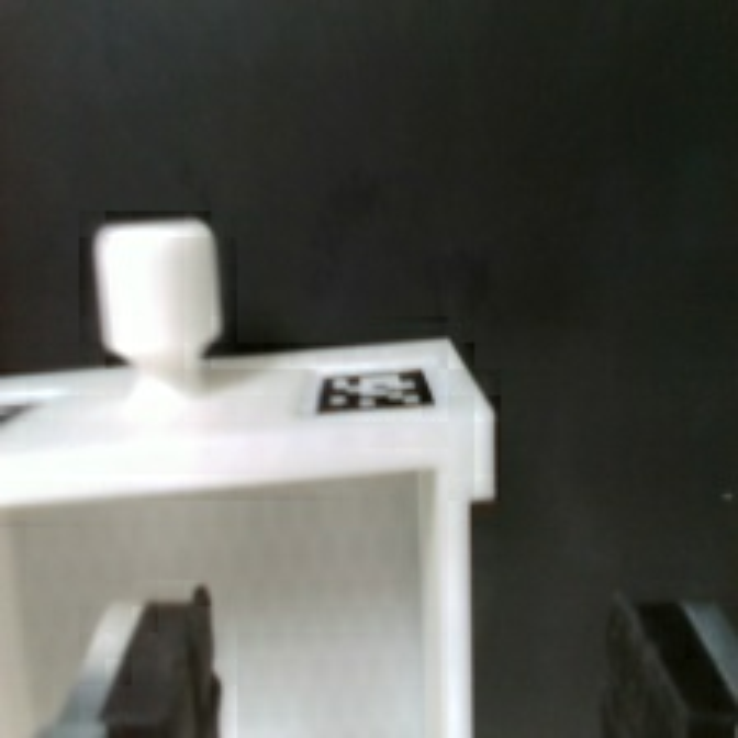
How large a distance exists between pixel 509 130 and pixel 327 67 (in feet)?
0.13

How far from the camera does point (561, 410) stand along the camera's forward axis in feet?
0.41

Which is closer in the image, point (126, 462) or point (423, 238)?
point (126, 462)

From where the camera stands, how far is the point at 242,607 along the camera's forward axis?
12.8cm

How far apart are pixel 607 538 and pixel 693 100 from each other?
6.0 cm

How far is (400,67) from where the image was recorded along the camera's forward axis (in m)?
0.11

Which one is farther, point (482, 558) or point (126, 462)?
point (482, 558)

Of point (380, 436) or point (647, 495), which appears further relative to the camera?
point (647, 495)

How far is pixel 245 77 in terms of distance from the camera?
11.3cm

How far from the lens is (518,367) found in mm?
122

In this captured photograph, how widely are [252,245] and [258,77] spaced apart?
21mm

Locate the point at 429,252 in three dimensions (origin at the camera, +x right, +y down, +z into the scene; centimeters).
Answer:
(1.3, -1.4, 11.8)

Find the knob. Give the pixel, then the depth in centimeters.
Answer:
(149,291), 8.6 centimeters

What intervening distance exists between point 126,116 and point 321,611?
3.06 inches

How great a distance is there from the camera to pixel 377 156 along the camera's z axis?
0.379 ft

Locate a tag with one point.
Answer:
(380,390)

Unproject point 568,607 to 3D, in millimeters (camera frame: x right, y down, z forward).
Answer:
(49, 34, 131)

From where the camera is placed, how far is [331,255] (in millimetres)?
118

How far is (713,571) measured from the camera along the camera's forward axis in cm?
13.0
